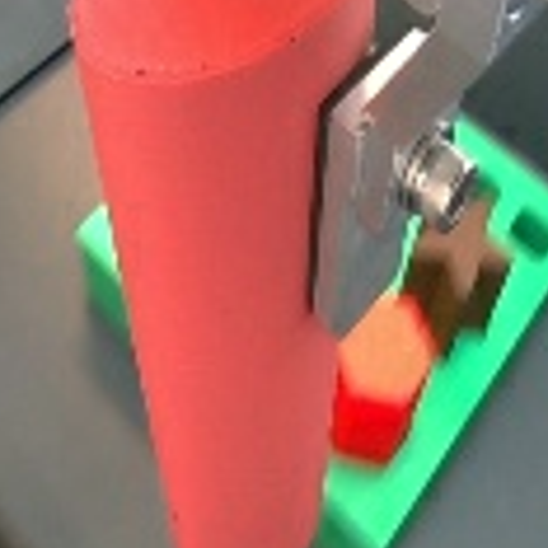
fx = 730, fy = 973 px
Could you figure out which of the point at x=433, y=91 and the point at x=255, y=456 is farther away?
=> The point at x=255, y=456.
Could you figure out which of the point at x=259, y=119 and the point at x=437, y=405 is farther away?
=> The point at x=437, y=405.
For this image, determine the depth of the point at x=39, y=353. Measure in millimeters. Roughly is fine.
=> About 458 mm.
Check: the point at x=96, y=259 nearer than 200 mm to camera?
=> No.
